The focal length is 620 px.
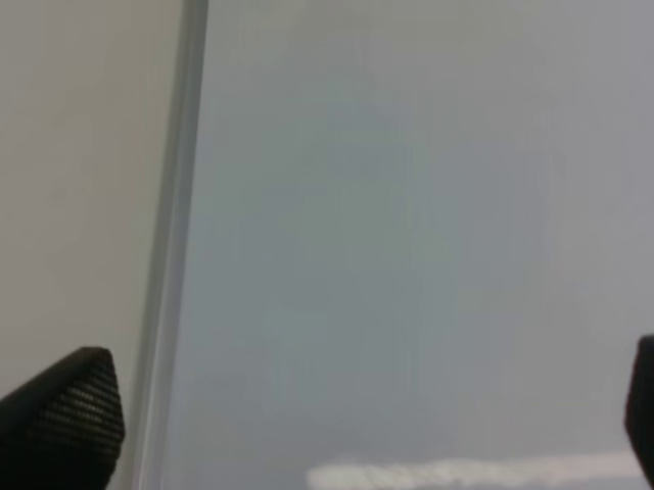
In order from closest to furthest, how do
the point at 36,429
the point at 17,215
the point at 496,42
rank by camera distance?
the point at 36,429, the point at 17,215, the point at 496,42

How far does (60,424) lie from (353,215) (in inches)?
13.52

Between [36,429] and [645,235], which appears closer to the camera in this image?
[36,429]

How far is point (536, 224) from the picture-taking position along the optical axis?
1.389 ft

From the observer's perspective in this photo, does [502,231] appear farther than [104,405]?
Yes

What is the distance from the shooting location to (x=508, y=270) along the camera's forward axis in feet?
1.349

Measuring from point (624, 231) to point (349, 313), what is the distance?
191 millimetres

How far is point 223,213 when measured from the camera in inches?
17.50

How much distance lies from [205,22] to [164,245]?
8.25 inches

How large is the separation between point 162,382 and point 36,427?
31.3 centimetres

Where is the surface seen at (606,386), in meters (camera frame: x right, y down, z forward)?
(0.169, 0.087, 0.377)

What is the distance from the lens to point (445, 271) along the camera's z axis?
0.414 m

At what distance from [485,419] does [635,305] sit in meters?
0.121

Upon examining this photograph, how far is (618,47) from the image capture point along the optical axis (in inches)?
19.01

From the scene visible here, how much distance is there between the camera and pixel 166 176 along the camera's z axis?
0.469m

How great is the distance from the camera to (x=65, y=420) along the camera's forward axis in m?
0.103

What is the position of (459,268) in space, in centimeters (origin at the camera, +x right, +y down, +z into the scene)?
(8.9, 1.8, 41.4)

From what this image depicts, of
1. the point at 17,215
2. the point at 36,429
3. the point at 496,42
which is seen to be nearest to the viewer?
the point at 36,429

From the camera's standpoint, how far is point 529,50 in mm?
487

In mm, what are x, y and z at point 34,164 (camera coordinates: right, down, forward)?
(-177, -47, 380)

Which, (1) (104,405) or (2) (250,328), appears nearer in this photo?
(1) (104,405)

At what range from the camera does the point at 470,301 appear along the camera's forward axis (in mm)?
405

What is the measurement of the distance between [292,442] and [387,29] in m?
0.329
